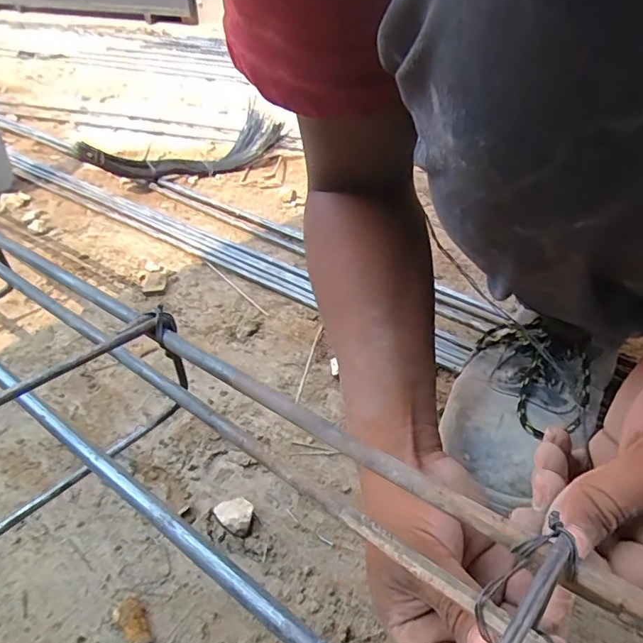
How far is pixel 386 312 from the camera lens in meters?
0.32

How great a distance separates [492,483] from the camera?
32.4 centimetres

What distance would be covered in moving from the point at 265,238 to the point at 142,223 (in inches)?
8.00

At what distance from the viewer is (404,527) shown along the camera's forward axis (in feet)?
0.79

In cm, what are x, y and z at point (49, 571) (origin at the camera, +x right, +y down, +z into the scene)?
(-17.6, 16.2, 32.8)

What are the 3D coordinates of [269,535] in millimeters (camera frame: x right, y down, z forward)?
(-36, 147, 342)

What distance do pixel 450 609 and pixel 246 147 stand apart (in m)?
1.00

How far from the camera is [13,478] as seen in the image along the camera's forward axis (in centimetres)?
39.1

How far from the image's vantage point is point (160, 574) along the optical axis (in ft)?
1.06

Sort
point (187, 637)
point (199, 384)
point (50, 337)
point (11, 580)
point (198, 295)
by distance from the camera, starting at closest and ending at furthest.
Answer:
point (187, 637), point (11, 580), point (199, 384), point (50, 337), point (198, 295)

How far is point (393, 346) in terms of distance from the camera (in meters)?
0.31

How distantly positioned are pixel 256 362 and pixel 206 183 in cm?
56.6

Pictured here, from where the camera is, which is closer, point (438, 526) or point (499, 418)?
point (438, 526)

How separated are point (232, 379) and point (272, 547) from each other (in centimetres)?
17.6

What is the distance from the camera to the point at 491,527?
158 millimetres

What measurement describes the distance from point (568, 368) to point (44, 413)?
0.34m

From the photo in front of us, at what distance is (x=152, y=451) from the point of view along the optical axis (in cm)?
41.3

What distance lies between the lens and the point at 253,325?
55.2cm

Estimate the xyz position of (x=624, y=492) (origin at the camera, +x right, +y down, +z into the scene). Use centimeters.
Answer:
(11.0, 6.2, 17.6)

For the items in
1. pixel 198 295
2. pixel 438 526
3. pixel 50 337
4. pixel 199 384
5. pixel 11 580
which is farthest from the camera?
pixel 198 295

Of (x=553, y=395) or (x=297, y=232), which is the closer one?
(x=553, y=395)

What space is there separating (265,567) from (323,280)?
7.55 inches

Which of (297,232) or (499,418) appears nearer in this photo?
(499,418)
